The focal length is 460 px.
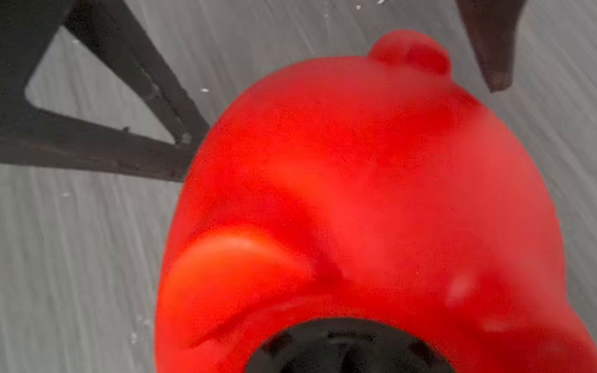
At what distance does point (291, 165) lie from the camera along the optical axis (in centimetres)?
8.2

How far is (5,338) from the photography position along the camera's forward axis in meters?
0.183

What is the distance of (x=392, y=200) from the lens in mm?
75

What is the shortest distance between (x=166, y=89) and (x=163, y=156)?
0.019m

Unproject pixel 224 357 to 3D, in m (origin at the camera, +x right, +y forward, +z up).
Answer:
(-0.012, 0.087, -0.028)

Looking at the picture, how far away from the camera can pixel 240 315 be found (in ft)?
0.263

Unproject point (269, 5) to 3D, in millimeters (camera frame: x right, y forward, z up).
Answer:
(-15, 253, 94)

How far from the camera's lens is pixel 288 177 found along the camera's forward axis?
8.1 centimetres

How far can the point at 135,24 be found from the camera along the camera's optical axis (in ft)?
0.452

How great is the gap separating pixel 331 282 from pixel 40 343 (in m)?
0.149

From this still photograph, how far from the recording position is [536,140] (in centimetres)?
21.8

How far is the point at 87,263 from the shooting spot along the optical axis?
0.194 m

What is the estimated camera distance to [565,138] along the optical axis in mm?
219

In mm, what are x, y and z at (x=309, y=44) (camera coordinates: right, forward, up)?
(7, 242, 71)

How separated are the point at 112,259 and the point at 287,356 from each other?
0.131 m

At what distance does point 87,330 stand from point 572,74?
25.9cm
